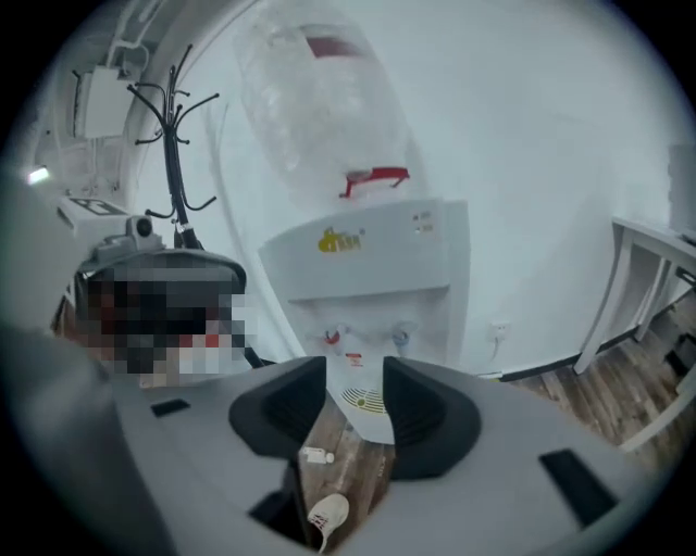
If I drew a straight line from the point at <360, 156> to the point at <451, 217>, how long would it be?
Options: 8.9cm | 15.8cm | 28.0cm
15.8cm
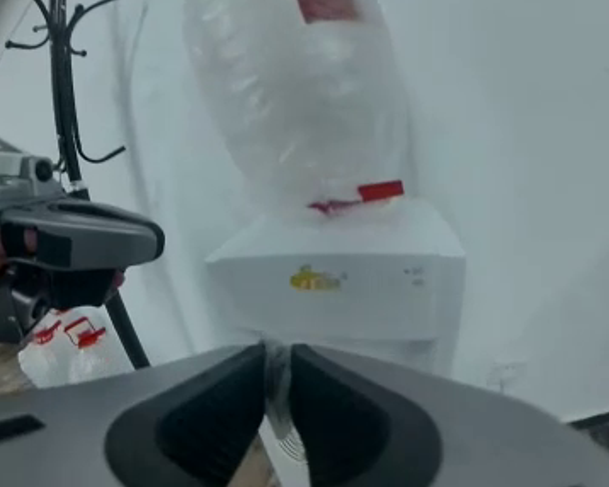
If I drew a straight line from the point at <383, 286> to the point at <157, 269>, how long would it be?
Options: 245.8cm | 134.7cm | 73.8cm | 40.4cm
73.8cm
